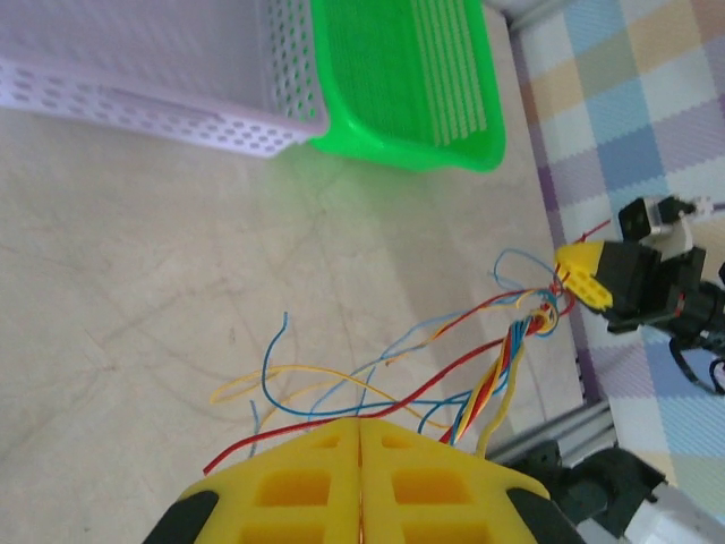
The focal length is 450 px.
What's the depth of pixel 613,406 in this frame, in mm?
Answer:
Depth: 767 millimetres.
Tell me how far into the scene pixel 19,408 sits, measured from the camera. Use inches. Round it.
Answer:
Looks like 10 inches.
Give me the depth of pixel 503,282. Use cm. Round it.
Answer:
That's 63 centimetres.
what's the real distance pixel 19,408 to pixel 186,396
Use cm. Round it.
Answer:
~10 centimetres
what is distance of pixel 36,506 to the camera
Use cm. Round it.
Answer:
26 centimetres.
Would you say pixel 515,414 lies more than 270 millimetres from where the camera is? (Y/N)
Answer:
Y.
